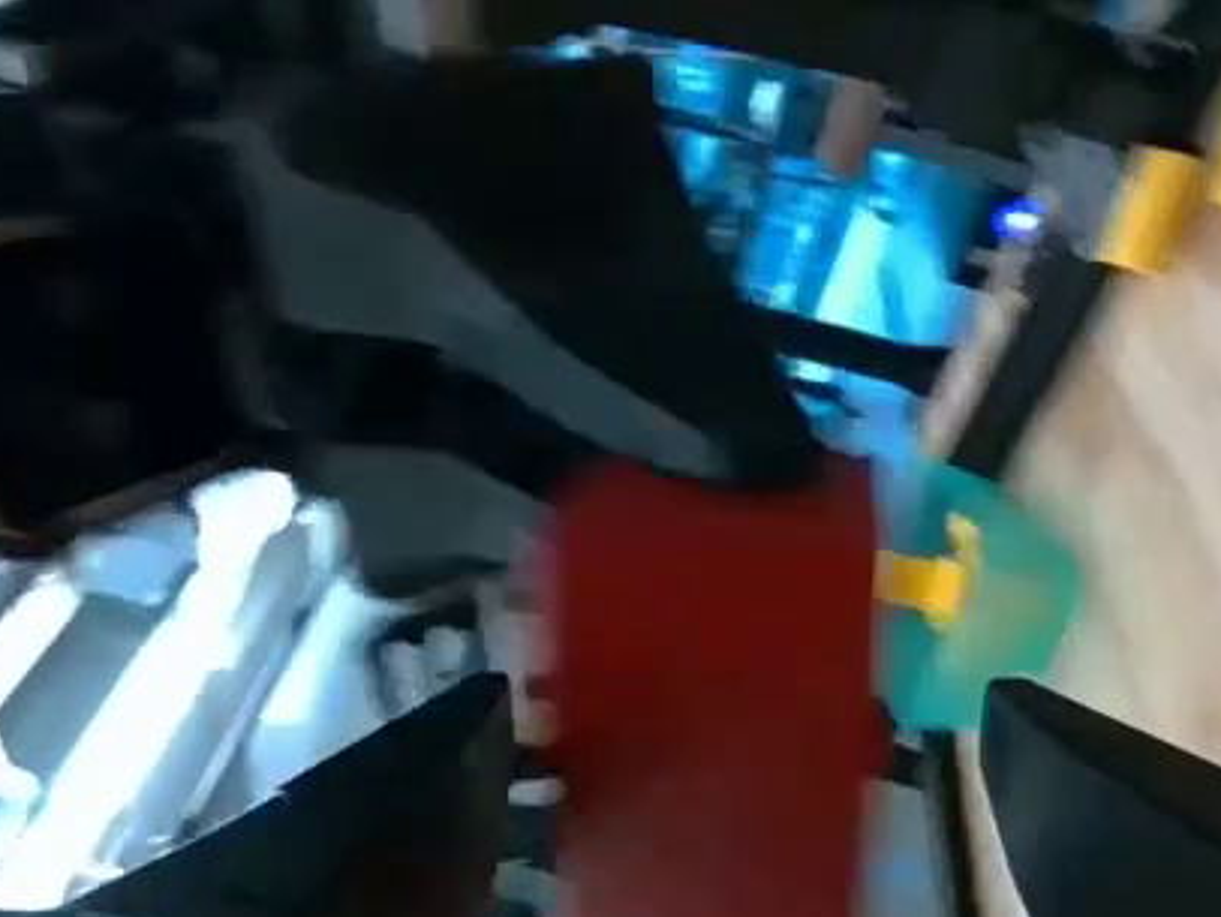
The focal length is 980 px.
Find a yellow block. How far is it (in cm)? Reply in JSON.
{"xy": [1165, 187], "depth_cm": 51.4}
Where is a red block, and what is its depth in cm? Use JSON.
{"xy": [708, 593], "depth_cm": 8.8}
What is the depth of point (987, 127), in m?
0.520
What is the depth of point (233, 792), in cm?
390.3
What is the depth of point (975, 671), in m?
0.551
